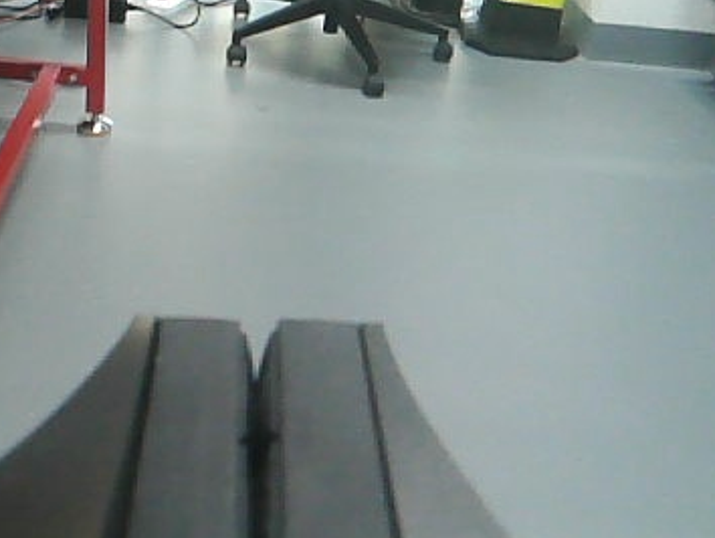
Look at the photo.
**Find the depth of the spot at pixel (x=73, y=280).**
About 166 cm.

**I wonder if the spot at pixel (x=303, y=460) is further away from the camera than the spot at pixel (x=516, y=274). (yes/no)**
No.

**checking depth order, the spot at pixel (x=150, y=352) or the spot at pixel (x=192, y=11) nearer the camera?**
The spot at pixel (x=150, y=352).

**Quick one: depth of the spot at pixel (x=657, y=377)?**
About 168 cm.

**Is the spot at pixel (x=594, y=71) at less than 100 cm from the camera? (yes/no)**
No.

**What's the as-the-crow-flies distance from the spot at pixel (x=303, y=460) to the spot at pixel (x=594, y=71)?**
About 296 cm.

